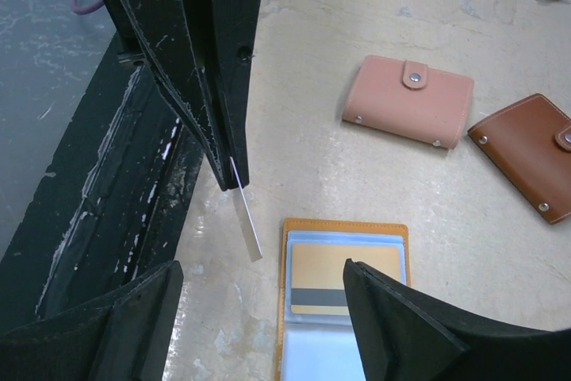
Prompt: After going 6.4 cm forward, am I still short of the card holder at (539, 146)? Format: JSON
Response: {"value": true}

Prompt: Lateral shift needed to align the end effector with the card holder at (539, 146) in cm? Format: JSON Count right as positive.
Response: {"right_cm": 23.9}

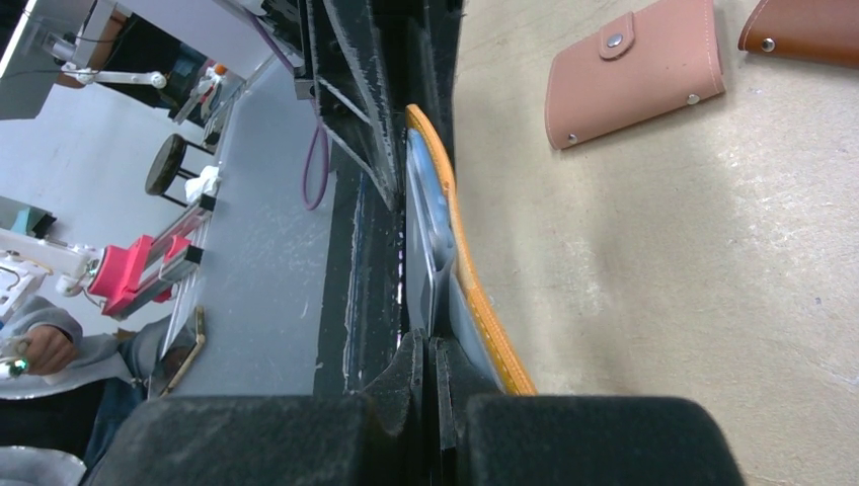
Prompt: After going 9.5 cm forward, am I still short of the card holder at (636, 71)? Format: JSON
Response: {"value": true}

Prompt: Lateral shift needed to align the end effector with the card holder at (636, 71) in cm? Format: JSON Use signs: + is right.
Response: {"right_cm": 12.5}

